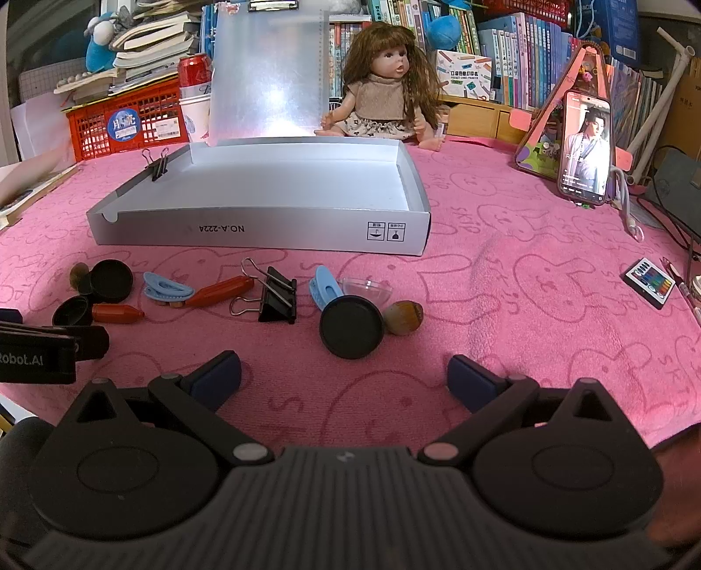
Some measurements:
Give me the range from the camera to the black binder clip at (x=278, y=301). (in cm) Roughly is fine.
Approx. 18 centimeters
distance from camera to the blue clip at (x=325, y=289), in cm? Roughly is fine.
Approx. 19 centimeters
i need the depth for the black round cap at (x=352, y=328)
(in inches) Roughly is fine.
Approx. 6 inches
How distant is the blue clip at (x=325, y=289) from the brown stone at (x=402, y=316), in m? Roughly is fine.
Approx. 0.05 meters
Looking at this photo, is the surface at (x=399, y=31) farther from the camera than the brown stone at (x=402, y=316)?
Yes
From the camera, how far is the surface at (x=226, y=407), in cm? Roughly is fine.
Approx. 14 centimeters
